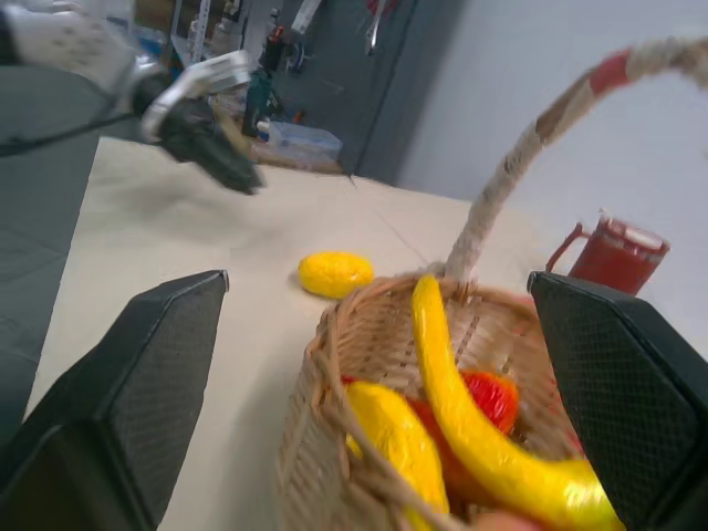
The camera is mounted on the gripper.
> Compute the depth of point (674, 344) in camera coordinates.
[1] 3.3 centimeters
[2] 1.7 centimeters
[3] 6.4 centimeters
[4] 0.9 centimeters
3
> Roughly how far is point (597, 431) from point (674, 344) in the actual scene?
2.0 centimeters.
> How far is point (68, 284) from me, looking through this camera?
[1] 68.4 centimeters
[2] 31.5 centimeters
2
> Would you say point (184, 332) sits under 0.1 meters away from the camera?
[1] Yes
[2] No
1
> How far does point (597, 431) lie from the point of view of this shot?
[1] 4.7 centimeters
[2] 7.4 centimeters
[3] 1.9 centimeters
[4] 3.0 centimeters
2
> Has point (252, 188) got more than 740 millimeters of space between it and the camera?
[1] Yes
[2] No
2
